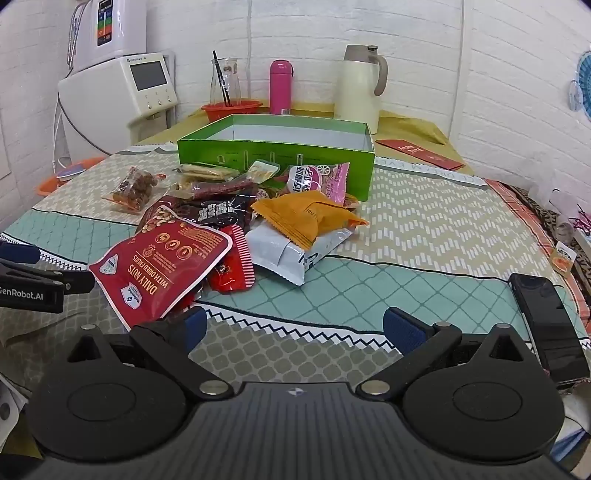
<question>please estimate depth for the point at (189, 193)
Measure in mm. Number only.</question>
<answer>293</answer>
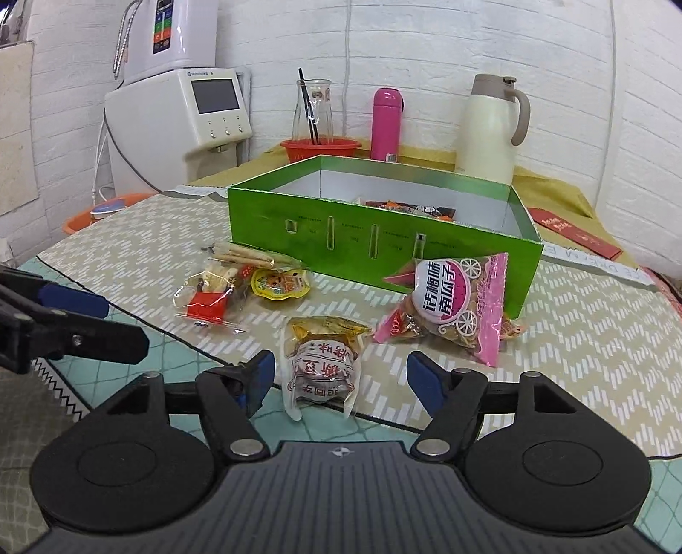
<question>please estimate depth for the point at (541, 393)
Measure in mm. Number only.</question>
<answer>75</answer>
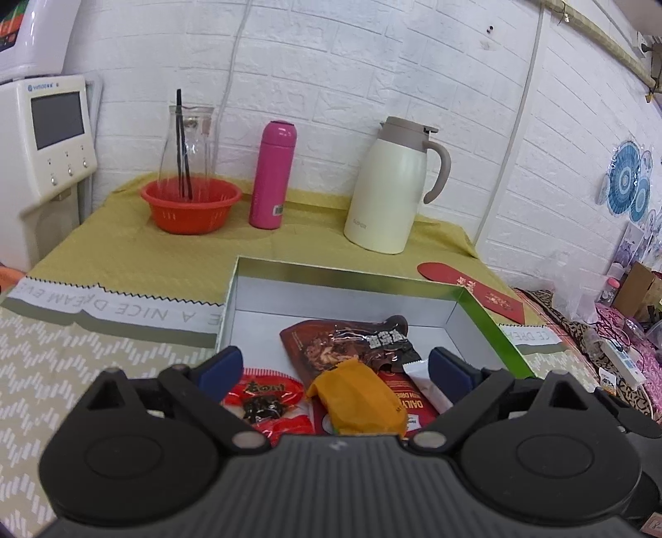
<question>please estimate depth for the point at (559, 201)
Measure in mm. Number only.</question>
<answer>767</answer>
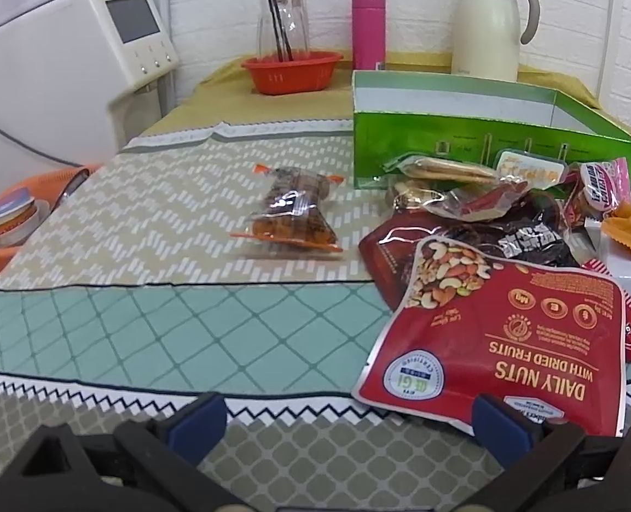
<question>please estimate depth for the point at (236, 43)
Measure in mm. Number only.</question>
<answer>777</answer>
